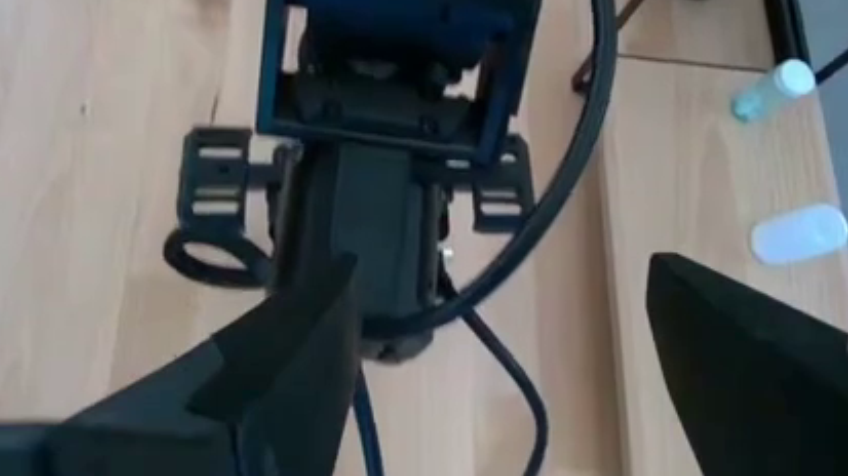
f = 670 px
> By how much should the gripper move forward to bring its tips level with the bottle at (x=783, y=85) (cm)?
36.0 cm.
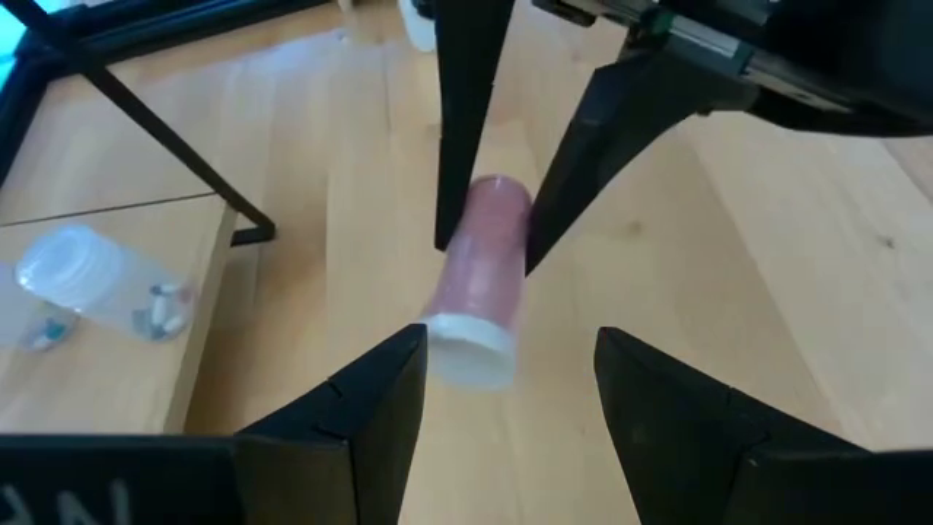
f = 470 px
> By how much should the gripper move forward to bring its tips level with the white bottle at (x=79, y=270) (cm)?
7.7 cm.
